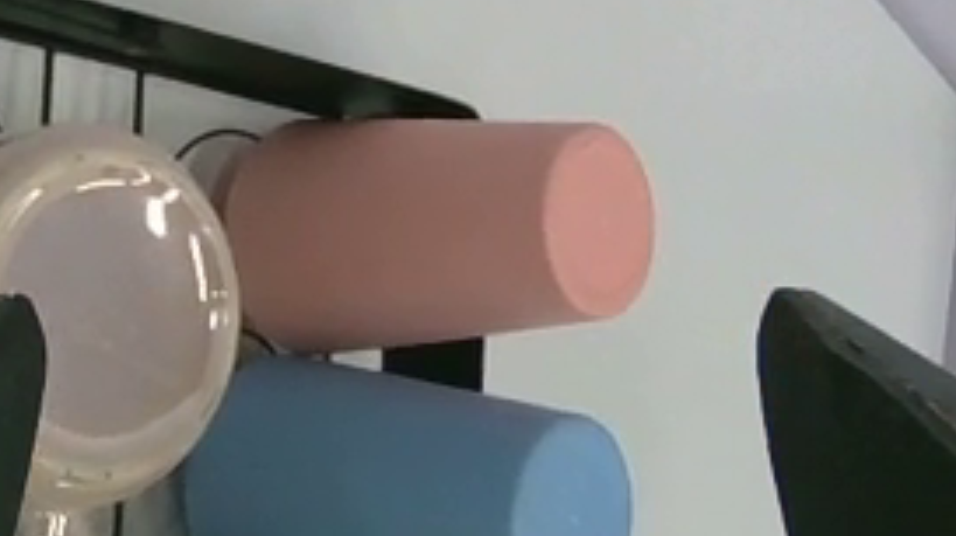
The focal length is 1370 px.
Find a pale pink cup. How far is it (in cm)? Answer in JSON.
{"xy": [386, 232], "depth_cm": 43.5}
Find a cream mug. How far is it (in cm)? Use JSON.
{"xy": [75, 218], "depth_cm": 29.6}
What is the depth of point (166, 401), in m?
0.31
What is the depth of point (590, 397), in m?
0.67
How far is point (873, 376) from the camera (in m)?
0.11
